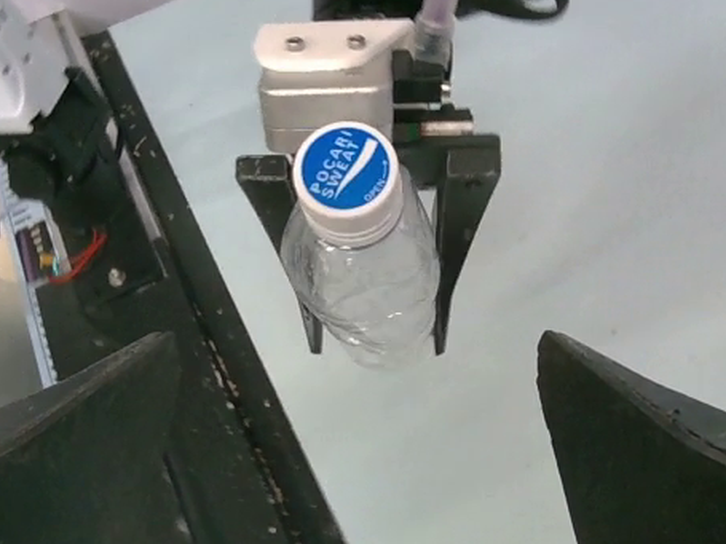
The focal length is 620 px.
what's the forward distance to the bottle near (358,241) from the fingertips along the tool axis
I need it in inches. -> 1.5 inches
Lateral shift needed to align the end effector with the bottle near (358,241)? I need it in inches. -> 0.1 inches to the right
